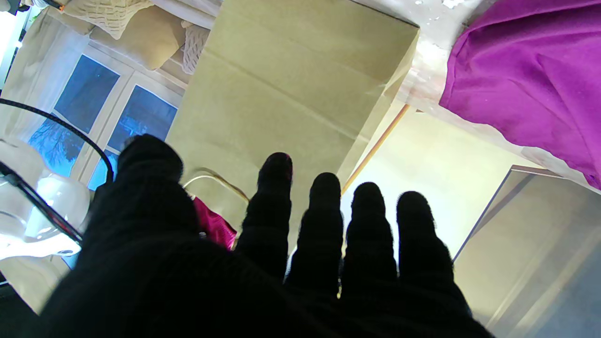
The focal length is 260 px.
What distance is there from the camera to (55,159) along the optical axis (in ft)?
2.507

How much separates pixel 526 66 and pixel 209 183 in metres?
0.309

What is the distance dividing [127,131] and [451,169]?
888 mm

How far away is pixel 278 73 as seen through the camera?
0.269 meters

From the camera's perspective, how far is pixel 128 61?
2.521 ft

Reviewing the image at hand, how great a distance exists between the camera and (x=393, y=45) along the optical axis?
0.767ft

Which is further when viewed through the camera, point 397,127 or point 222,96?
point 397,127

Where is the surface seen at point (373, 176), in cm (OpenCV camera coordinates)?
(18.1, 2.8, 65.9)

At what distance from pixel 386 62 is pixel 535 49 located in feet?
0.349

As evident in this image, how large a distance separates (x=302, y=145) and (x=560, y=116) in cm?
23.8

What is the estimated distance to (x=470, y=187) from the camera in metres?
0.589

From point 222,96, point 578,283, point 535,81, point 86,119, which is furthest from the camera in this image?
point 86,119

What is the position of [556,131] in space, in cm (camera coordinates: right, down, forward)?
(28.4, -3.8, 28.3)

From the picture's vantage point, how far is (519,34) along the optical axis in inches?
5.49

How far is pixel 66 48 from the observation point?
31.39 inches

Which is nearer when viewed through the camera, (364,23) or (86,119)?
(364,23)

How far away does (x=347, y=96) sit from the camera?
0.244 m

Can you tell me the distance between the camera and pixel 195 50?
0.798 m

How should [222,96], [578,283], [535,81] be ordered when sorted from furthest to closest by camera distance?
[578,283]
[222,96]
[535,81]

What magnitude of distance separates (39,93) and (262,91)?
0.952m

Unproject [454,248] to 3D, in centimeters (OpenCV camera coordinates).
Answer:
(35.7, 19.4, 60.1)

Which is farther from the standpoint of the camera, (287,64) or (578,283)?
(578,283)

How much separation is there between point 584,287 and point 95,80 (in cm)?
134.6
